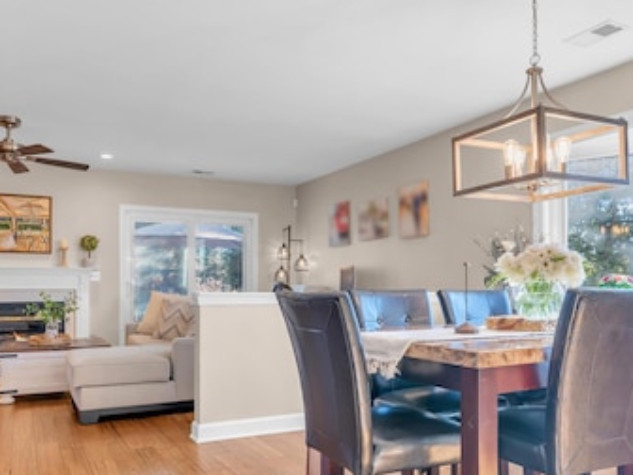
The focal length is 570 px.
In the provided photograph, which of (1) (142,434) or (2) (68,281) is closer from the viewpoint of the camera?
(1) (142,434)

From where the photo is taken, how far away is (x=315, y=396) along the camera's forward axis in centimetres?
202

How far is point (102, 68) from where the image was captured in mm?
3759

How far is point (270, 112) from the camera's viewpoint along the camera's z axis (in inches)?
185

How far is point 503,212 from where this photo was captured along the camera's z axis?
4.58 metres

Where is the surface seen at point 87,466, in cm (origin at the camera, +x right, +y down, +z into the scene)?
(-125, 124, 298)

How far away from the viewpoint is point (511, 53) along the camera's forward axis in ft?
11.8

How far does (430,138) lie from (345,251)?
1.76 meters

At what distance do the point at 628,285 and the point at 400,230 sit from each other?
285cm

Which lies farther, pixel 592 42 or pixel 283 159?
pixel 283 159

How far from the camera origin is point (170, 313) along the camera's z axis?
572 centimetres

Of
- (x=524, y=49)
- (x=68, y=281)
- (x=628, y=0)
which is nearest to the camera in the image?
(x=628, y=0)

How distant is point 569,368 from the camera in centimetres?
172

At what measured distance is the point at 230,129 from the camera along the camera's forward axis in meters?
5.16

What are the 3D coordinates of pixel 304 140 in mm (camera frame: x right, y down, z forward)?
(-126, -901, 5543)

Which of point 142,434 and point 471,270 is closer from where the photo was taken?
point 142,434

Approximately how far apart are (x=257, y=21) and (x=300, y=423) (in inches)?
98.5

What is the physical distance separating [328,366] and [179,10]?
6.81ft

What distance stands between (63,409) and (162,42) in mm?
2971

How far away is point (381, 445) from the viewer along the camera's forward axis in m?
1.79

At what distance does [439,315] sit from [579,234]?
1.56 metres

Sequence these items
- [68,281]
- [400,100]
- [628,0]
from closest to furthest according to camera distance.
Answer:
1. [628,0]
2. [400,100]
3. [68,281]

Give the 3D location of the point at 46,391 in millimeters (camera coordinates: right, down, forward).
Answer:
(-2331, 1325, 4769)
